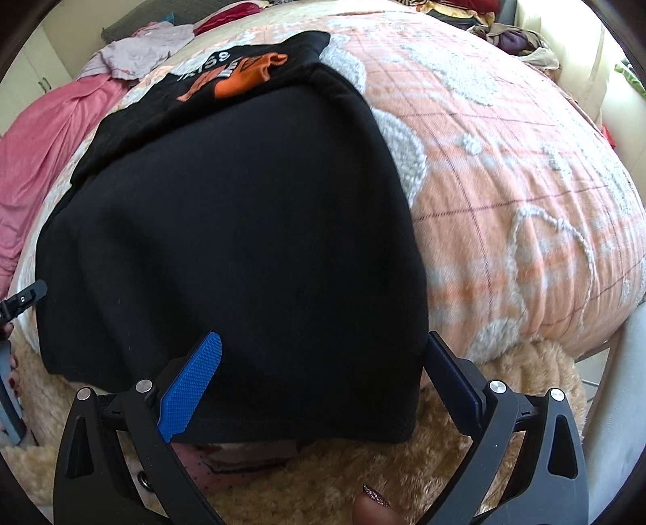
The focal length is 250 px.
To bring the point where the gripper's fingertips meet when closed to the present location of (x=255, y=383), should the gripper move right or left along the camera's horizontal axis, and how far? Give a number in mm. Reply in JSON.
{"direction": "left", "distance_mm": 31}

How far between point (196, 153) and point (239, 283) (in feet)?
0.336

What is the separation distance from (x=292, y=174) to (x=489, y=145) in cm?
12.7

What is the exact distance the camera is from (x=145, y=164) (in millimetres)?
152

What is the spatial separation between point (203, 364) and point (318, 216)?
0.085 metres

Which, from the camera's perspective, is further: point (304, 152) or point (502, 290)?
point (304, 152)

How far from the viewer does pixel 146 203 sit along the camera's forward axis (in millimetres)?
126

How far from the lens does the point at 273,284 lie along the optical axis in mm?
111

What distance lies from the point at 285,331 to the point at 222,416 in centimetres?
6.1

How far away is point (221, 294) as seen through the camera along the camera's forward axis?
111 mm

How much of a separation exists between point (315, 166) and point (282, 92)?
0.096 m

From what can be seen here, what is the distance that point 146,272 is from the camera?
115 millimetres

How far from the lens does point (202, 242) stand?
0.118m

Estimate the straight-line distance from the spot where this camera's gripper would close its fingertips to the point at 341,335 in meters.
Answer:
0.027

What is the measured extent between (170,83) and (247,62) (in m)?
0.194

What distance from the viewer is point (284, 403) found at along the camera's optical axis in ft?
0.342

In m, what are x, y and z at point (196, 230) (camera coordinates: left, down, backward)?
(0.066, -0.019, -0.120)

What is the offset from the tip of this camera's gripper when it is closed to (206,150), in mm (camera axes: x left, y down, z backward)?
(79, -115, -15)

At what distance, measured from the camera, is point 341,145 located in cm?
12.5

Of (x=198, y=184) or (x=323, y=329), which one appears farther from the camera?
(x=198, y=184)

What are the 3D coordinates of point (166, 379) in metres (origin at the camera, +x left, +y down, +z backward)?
(0.055, 0.040, -0.069)

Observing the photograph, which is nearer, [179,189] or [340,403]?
[340,403]

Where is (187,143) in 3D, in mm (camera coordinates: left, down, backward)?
(101, -93, -153)

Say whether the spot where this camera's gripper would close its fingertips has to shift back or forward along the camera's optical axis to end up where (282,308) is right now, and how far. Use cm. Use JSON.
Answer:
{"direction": "back", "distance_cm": 2.0}

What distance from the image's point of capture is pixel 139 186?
0.135 m

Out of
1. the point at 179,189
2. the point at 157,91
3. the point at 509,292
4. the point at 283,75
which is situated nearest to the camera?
the point at 509,292

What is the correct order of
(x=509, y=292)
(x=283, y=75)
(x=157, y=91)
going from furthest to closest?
(x=157, y=91)
(x=283, y=75)
(x=509, y=292)
